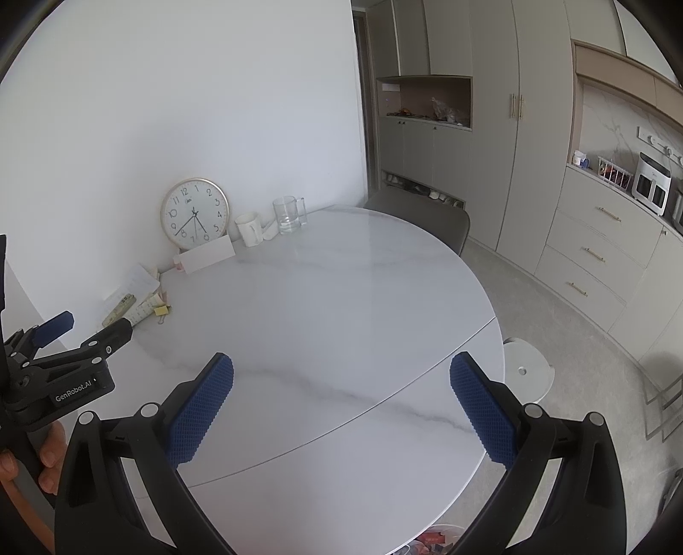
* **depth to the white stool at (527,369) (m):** 0.741
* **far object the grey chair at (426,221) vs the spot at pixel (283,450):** grey chair at (426,221)
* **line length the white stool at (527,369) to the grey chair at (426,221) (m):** 0.665
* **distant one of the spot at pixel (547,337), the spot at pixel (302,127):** spot at pixel (547,337)
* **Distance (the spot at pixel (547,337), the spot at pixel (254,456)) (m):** 1.742
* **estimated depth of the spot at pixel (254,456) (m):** 0.372
